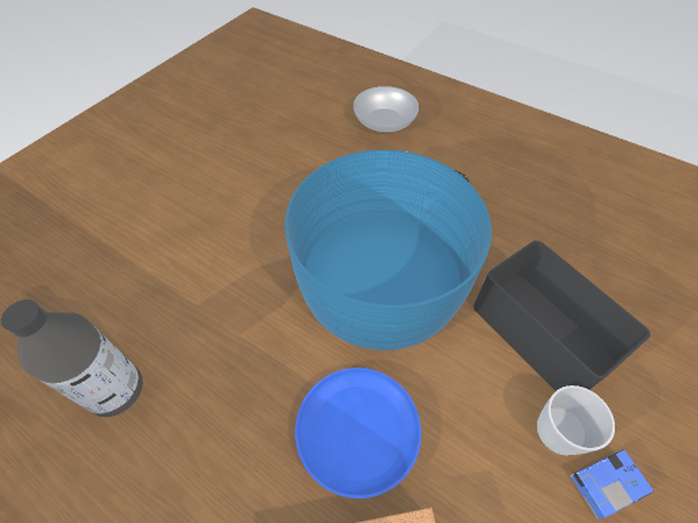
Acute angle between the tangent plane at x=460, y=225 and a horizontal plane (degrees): 86°
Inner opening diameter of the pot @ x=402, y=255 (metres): 0.233 metres
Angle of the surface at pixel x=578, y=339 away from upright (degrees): 89°
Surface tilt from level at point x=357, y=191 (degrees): 86°
